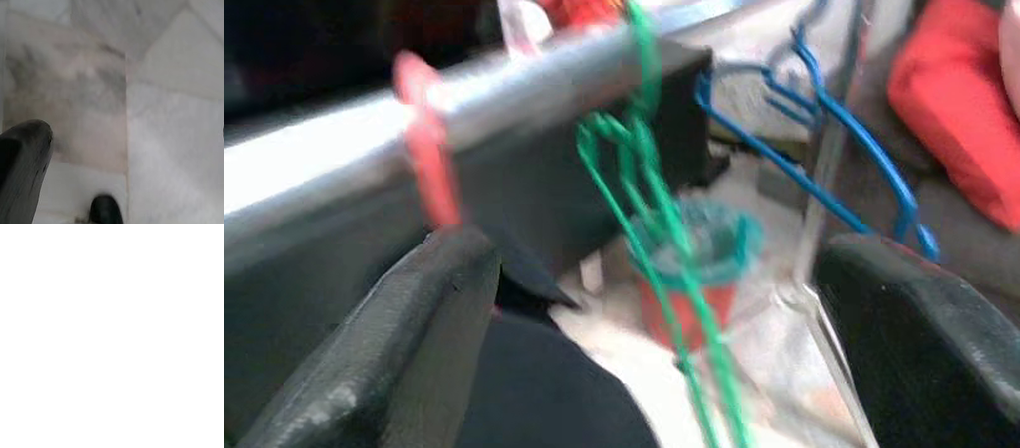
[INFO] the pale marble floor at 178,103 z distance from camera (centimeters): 65
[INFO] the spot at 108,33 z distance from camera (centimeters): 69
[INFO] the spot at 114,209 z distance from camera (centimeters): 61
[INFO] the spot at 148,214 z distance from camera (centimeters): 62
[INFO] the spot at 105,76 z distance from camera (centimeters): 68
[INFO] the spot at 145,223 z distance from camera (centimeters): 62
